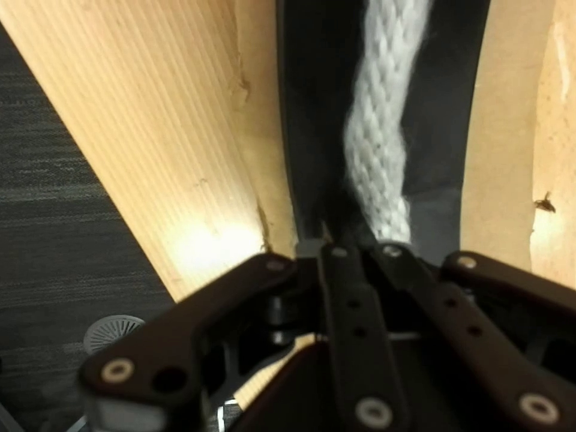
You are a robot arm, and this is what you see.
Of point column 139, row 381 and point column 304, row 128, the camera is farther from point column 304, row 128.
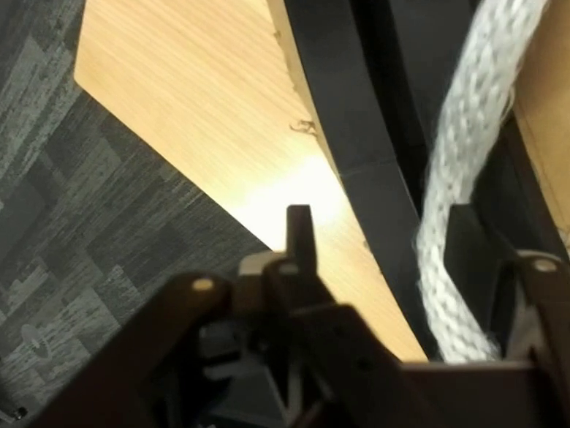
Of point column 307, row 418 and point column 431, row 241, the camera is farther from point column 431, row 241.
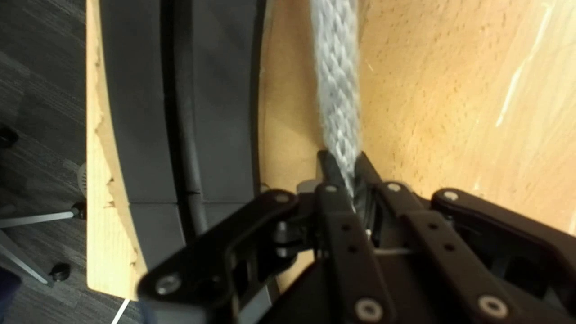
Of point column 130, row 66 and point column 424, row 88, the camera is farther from point column 424, row 88.
